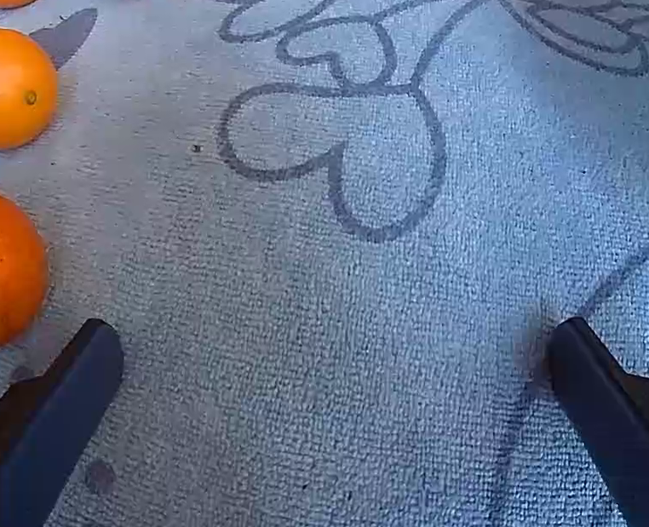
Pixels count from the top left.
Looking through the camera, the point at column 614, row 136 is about 5.3 in away.
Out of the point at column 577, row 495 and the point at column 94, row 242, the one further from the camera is the point at column 94, row 242.
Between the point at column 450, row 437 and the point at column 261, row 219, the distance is 2.6 in.
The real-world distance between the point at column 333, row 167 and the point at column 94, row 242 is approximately 2.5 in.
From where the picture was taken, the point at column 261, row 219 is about 5.0 in away.
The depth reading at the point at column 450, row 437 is 4.1 in.
